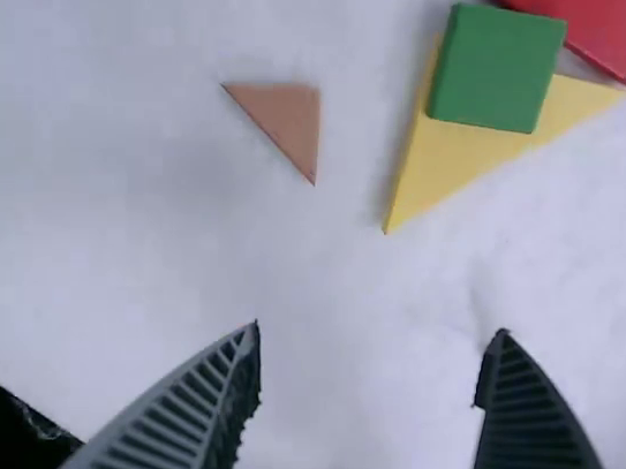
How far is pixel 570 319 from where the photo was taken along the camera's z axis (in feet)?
0.731

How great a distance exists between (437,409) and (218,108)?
16.4 cm

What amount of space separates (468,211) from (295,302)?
0.078 m

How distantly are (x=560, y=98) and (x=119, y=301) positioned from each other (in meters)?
0.184

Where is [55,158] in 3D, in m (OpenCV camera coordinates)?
(-0.096, -0.028, 0.192)

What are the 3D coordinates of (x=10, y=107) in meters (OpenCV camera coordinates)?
(-0.108, -0.045, 0.185)

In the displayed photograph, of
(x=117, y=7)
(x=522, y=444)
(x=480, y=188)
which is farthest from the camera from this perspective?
(x=480, y=188)

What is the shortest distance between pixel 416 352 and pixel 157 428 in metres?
0.157

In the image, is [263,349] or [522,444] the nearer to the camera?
[522,444]

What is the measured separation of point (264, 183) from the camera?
7.74 inches

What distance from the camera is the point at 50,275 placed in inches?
8.33

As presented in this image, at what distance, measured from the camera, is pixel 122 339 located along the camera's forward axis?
0.735ft

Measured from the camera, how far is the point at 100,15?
173 mm

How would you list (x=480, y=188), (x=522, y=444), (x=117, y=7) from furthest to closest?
(x=480, y=188), (x=117, y=7), (x=522, y=444)

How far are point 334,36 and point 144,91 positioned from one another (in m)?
0.069

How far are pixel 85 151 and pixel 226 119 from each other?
0.178 ft

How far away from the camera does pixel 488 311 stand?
22.0 cm

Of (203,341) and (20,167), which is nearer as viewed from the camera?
(20,167)

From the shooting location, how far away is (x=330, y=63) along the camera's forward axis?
0.594 feet

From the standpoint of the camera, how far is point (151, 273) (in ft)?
0.693

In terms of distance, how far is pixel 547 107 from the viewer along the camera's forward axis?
0.593 feet

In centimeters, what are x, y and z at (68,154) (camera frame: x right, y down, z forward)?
(-9.1, -3.0, 19.2)
